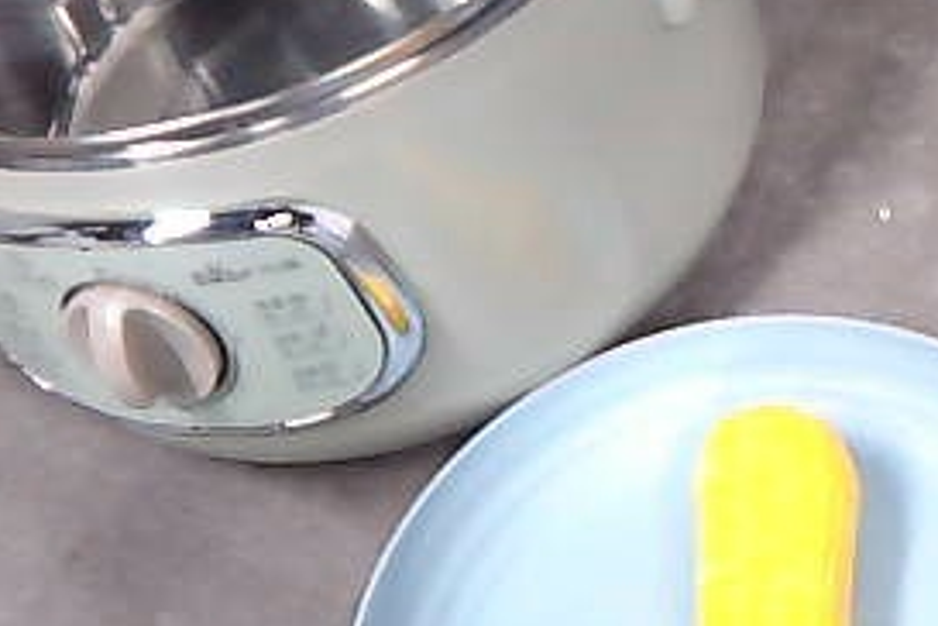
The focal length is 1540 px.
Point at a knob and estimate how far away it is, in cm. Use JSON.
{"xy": [142, 338], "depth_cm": 37.1}
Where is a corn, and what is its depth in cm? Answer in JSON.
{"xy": [774, 476], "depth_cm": 37.5}
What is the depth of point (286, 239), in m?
0.35
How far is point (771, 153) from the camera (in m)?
0.49
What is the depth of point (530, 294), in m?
0.40
